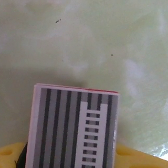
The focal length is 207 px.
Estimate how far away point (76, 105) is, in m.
0.06
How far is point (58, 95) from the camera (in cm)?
6.5
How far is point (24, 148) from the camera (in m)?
0.08
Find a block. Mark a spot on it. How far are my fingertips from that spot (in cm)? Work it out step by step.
Where the fingertips would meet: pixel (64, 139), depth ≈ 9.5 cm
Block: pixel (72, 136), depth ≈ 6.4 cm
Forward = object depth - fingertip depth = 6.4 - 9.5 = -3.1 cm
Right of the fingertips ≈ 0.2 cm
Down from the fingertips ≈ -1.1 cm
Straight-line distance = sqrt(forward^2 + right^2 + down^2) = sqrt((-3.1)^2 + 0.2^2 + (-1.1)^2) = 3.3 cm
